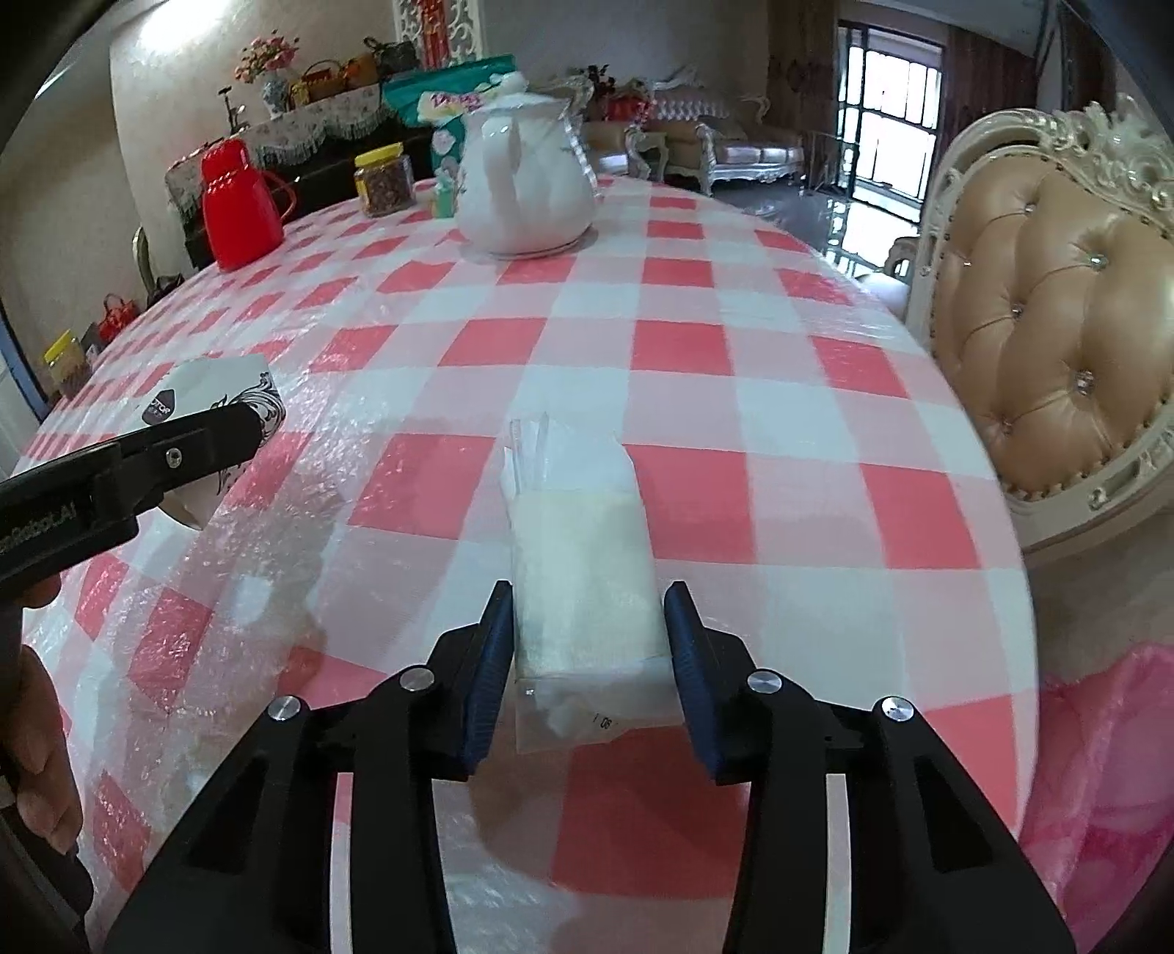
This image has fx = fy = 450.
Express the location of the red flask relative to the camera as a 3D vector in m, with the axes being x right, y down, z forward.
(-0.575, -0.460, 0.487)

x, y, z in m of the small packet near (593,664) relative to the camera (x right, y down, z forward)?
(0.000, 0.042, 0.099)

